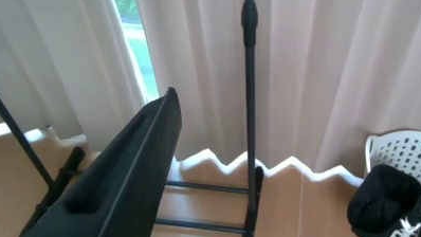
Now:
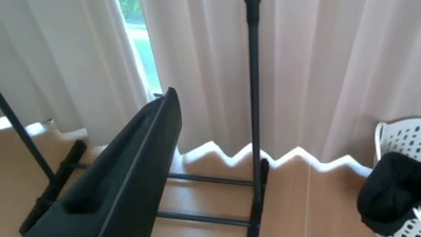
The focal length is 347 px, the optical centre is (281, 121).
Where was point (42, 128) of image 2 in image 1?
[41, 134]
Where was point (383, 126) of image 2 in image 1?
[373, 139]
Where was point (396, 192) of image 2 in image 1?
[384, 202]
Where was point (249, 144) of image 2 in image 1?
[244, 152]
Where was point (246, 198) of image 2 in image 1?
[241, 206]
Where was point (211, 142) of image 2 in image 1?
[207, 149]
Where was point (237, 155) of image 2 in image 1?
[232, 163]
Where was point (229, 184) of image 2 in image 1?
[224, 192]
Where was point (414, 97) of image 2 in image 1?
[405, 107]
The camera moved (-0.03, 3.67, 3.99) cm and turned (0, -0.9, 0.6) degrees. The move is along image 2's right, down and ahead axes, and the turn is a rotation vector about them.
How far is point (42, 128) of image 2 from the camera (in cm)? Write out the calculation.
Same point in image 1: (41, 134)
Lens distortion: small
Without the rotation = (41, 134) rotated by (0, 0.9, -0.6) degrees = (49, 136)
Disparity in y = 136 − 128 = 8 px, too small to triangulate
Depth ≈ 145.8 cm
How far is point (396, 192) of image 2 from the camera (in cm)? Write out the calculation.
Same point in image 1: (384, 202)
Lens distortion: small
Without the rotation = (384, 202) rotated by (0, 0.9, -0.6) degrees = (391, 201)
Disparity in y = 201 − 192 = 9 px, too small to triangulate
Depth ≈ 92.0 cm
